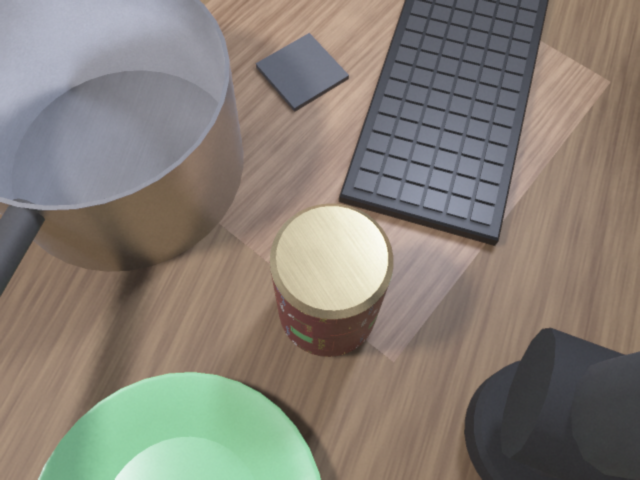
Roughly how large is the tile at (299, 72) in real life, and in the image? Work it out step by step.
Real span ≈ 6.1 cm
Endpoints: (274, 88), (329, 54)
Span in the image = √((329 - 274)² + (88 - 54)²) = 65 px
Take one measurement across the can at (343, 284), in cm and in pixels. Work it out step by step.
Real span ≈ 7.0 cm
Endpoints: (270, 258), (383, 299)
Span in the image = √((383 - 270)² + (299 - 258)²) = 120 px
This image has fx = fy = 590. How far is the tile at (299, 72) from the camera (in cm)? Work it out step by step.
Distance = focal length × real span / span in the image = 590 × 6.1 / 65 = 55.4 cm
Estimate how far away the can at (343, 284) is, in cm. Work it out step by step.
Distance = focal length × real span / span in the image = 590 × 7.0 / 120 = 34.4 cm
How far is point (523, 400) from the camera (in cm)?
32.3
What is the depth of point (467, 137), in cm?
49.7
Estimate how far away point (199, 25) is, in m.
0.442
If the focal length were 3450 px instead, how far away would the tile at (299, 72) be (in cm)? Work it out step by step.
Distance = focal length × real span / span in the image = 3450 × 6.1 / 65 = 323.8 cm
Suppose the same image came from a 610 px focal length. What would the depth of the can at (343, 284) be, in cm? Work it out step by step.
Distance = focal length × real span / span in the image = 610 × 7.0 / 120 = 35.6 cm
